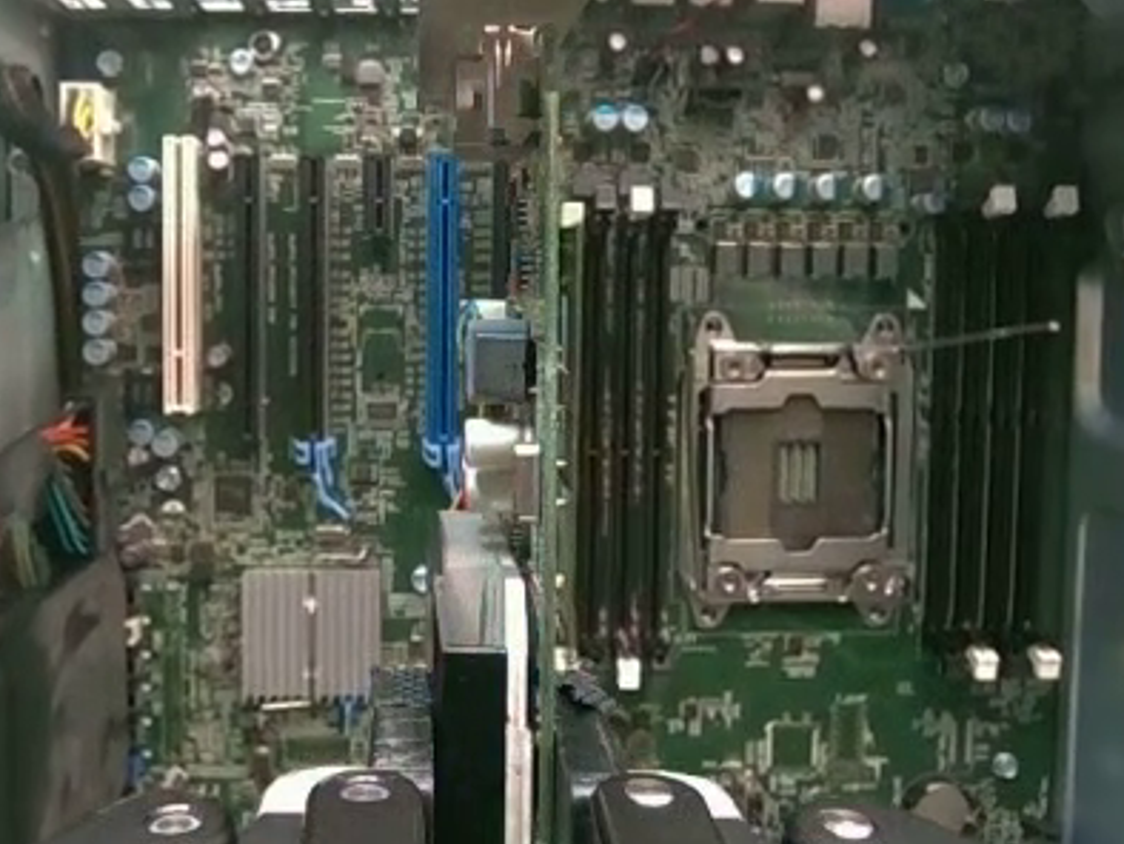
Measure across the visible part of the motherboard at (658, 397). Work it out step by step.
Real size ≈ 31.7 cm
Opposite edges: (91, 380), (1066, 410)
Size in pixels = √((1066 - 91)² + (410 - 380)²) = 975 px
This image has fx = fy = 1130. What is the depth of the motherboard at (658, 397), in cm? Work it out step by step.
Depth = focal length · real size / size in pixels = 1130 · 31.7 / 975 = 36.7 cm
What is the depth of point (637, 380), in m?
0.361
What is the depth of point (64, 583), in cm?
29.4
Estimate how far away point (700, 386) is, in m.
0.362
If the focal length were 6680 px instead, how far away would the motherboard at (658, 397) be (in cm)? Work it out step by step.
Depth = focal length · real size / size in pixels = 6680 · 31.7 / 975 = 217.2 cm
